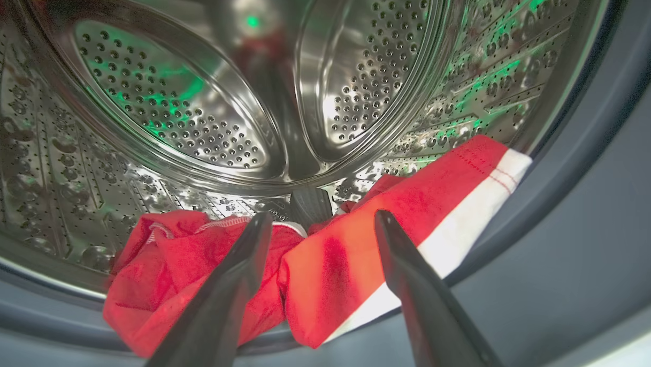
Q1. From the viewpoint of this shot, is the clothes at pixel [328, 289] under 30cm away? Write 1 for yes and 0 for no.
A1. 1

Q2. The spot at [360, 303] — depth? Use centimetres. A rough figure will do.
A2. 13cm.

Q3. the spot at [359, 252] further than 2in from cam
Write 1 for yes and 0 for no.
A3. 1

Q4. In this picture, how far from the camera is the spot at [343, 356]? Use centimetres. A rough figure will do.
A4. 15cm.

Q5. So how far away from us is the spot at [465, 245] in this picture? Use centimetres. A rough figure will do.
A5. 13cm.

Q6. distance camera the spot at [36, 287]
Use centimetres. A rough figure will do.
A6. 14cm.

